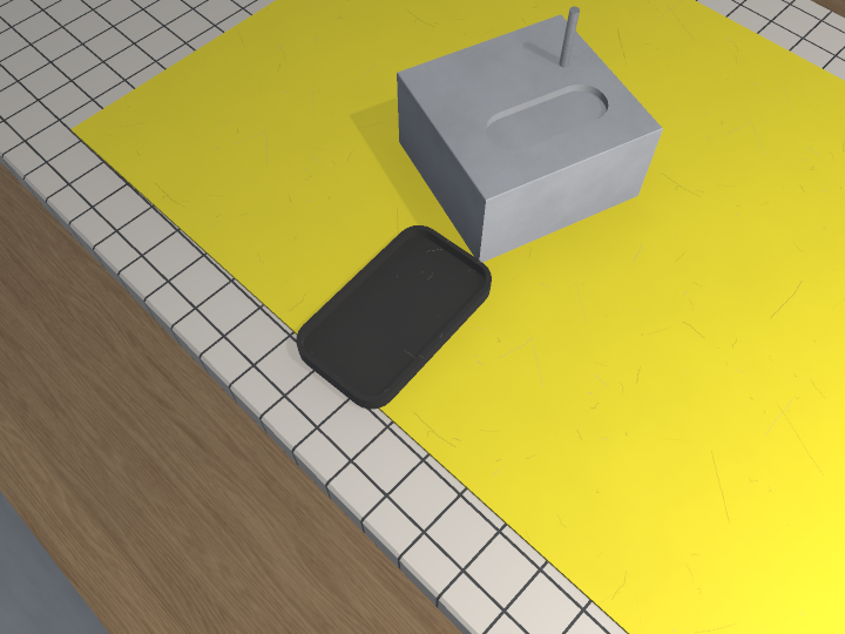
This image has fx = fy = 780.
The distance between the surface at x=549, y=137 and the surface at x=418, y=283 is 12 centimetres.
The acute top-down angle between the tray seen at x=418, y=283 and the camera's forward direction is 40 degrees.
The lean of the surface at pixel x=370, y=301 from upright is 90 degrees.
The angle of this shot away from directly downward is 30 degrees.
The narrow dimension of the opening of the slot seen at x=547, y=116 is 3 centimetres.
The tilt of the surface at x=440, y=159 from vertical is 0 degrees.
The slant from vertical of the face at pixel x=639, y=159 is 0 degrees.
